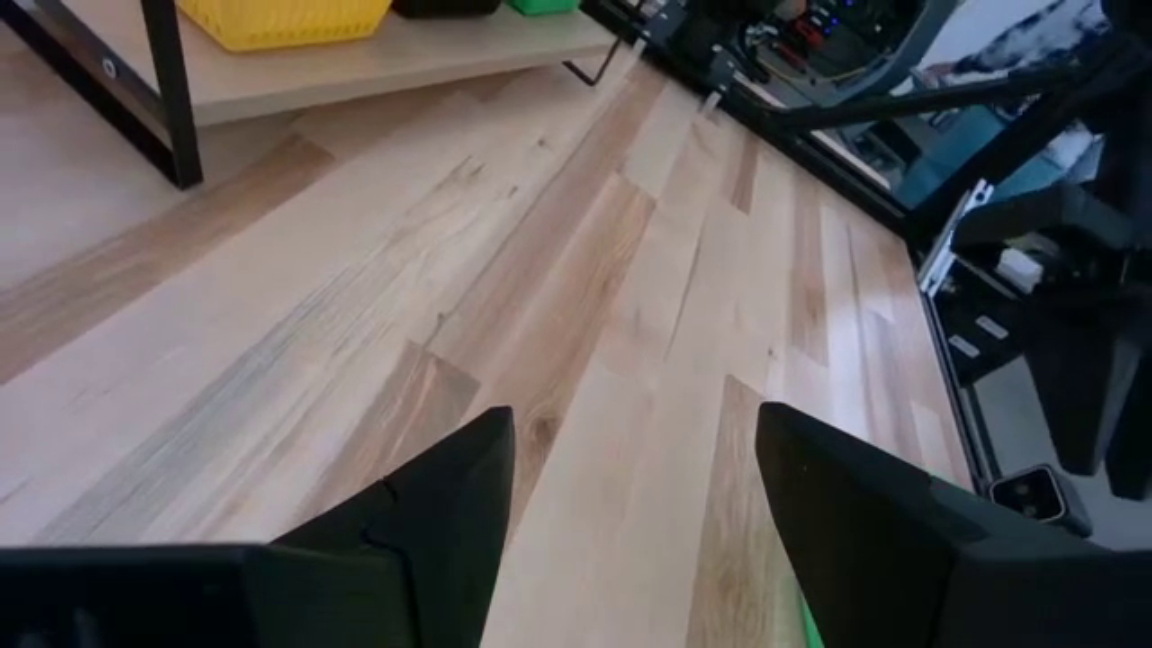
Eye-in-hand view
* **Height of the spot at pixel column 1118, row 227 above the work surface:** 19.8 centimeters
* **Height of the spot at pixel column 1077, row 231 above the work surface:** 19.0 centimeters
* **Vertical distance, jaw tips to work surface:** 14.4 centimeters
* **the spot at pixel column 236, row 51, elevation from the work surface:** 4.8 centimeters
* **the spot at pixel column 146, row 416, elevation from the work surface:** 0.0 centimeters
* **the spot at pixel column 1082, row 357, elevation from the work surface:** 15.4 centimeters
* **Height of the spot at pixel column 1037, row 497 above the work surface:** 4.2 centimeters
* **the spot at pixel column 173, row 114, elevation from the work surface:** 4.4 centimeters
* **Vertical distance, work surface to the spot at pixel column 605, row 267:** 0.0 centimeters
